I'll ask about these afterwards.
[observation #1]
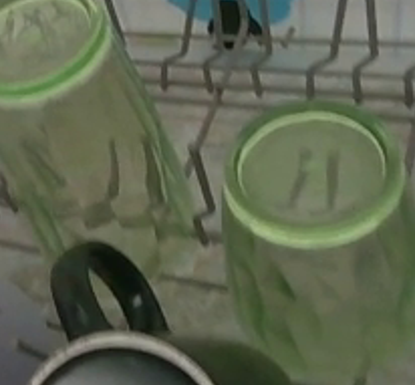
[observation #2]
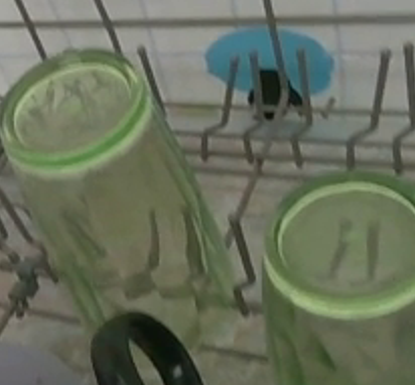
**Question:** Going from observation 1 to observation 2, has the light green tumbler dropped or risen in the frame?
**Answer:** dropped

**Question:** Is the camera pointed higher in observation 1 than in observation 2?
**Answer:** no

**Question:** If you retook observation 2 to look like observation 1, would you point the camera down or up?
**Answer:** down

